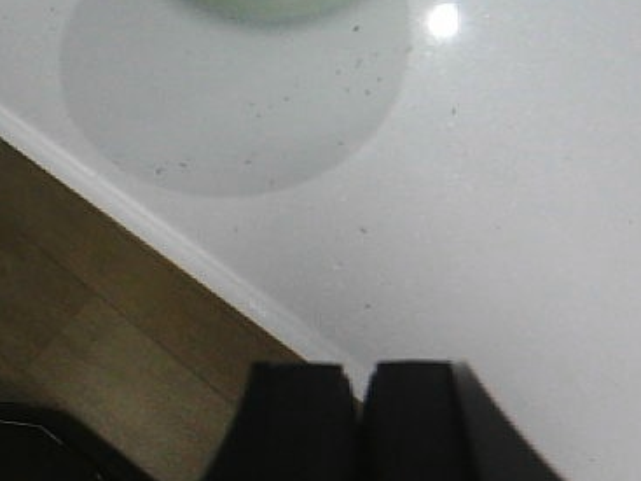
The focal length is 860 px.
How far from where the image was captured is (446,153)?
1.096 ft

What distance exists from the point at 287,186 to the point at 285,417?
23.4cm

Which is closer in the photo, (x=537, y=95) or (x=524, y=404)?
(x=524, y=404)

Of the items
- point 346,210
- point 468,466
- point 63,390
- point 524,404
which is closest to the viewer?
point 468,466

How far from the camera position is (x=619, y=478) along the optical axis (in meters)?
0.30

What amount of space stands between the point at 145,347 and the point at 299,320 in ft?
2.77

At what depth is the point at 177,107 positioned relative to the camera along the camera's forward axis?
340 mm

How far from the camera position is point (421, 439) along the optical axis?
0.327 ft

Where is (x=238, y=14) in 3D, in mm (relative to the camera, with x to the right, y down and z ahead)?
(-31, -86, 325)

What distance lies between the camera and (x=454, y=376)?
11.2cm

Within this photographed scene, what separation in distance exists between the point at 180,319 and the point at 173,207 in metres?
0.82

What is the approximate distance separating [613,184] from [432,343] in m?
0.10

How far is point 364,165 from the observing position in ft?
1.09

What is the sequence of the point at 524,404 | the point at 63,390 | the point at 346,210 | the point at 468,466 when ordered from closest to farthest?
the point at 468,466 < the point at 524,404 < the point at 346,210 < the point at 63,390

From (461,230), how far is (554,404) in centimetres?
7.1

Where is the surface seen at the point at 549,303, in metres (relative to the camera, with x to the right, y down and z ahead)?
(0.084, 0.023, 0.315)

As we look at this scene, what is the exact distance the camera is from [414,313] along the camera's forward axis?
31.4 cm

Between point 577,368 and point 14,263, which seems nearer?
point 577,368

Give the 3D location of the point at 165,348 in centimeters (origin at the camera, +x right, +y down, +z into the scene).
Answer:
(-19.9, 13.8, 112.1)

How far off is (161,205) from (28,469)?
2.367 ft

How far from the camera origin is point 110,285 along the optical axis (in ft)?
3.77

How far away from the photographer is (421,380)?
0.11m

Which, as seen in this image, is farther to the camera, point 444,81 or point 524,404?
point 444,81
